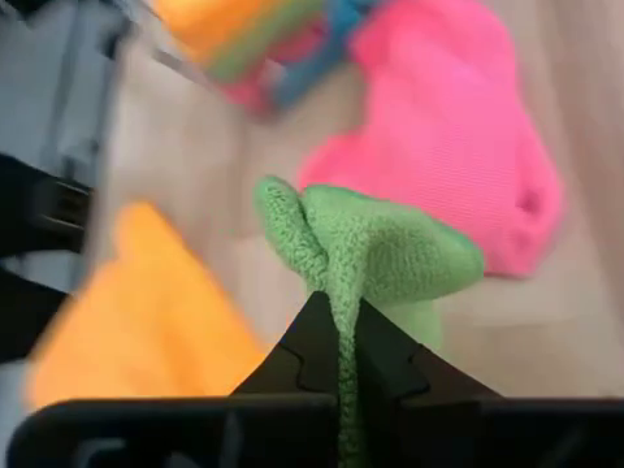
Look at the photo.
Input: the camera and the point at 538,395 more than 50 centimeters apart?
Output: no
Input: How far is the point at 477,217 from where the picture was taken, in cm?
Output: The camera is 23.4 centimeters from the point at 477,217.
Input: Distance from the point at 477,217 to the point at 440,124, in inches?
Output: My estimate is 2.4 inches.
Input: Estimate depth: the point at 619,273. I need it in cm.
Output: Depth: 22.0 centimeters.
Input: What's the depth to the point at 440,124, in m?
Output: 0.253 meters from the camera.
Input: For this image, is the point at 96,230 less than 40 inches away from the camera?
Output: yes
